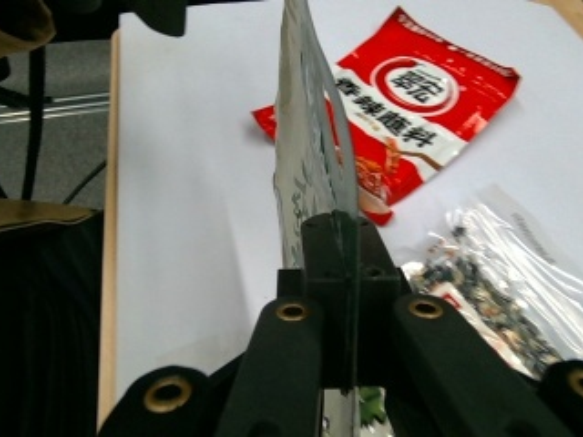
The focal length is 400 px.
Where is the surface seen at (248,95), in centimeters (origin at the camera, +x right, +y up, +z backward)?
(-4.1, 11.9, -38.3)

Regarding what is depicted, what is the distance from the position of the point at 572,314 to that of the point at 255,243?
0.223 meters

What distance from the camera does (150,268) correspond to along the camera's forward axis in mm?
291

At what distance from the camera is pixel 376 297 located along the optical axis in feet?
0.250

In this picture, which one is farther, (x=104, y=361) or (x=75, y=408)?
(x=75, y=408)

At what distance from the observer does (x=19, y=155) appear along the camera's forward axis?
3.893 feet

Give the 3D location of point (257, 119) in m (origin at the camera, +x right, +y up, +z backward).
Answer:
(-0.029, 0.085, -0.342)

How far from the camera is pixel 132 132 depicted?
360 millimetres

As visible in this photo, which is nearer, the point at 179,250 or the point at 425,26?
the point at 179,250

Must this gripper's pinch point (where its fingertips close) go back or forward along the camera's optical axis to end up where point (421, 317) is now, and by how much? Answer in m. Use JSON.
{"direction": "back", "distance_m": 0.044}

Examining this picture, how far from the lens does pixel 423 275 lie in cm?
27.3

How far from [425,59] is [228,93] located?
200 millimetres

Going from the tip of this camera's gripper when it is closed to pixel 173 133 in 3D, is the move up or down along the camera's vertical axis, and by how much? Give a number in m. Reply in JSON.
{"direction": "up", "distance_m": 0.083}

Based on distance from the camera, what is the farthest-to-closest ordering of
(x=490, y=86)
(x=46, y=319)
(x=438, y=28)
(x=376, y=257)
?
(x=438, y=28) > (x=490, y=86) > (x=46, y=319) > (x=376, y=257)

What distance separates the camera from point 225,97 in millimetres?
382

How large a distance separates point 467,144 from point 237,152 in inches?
8.10

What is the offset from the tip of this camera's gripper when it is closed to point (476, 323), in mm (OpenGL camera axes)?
(109, -62, -143)

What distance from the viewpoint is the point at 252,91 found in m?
0.386

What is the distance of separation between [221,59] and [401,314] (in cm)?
39.7

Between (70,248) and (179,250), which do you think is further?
(70,248)

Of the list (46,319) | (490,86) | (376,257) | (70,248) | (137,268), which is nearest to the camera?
(376,257)

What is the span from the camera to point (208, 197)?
1.060ft

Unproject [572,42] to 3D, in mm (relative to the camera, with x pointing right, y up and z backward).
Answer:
(316, 198, -435)

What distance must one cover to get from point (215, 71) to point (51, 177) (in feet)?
3.138

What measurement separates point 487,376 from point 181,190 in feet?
0.987

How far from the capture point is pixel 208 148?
1.145ft

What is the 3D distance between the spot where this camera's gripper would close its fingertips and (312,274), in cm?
3.5
